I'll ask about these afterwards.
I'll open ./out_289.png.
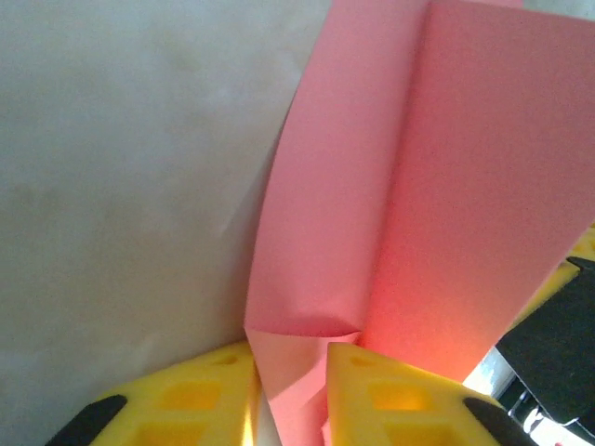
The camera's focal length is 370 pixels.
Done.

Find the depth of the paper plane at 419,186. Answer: 10.0cm
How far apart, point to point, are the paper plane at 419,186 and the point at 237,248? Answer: 5.3cm
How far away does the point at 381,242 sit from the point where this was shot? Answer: 10.7cm
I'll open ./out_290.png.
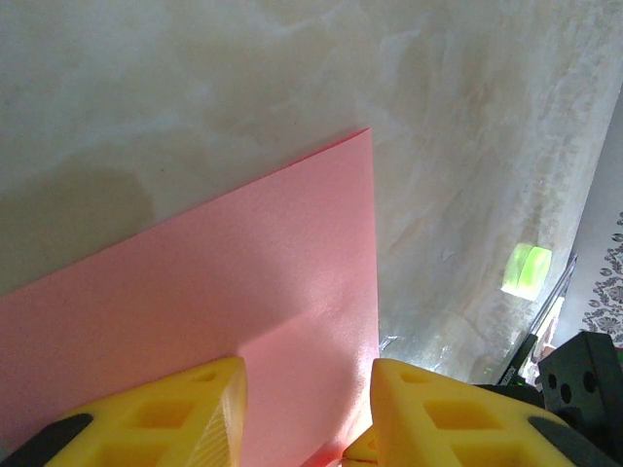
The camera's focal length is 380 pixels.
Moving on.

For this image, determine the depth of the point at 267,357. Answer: 10.2cm
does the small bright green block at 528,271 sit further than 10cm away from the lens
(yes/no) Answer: yes
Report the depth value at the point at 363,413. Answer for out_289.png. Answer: 6.0cm
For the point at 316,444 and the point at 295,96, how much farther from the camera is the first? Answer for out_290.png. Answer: 5.2cm
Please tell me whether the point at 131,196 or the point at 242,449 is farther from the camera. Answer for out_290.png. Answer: the point at 242,449
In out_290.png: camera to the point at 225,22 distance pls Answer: 6.6cm
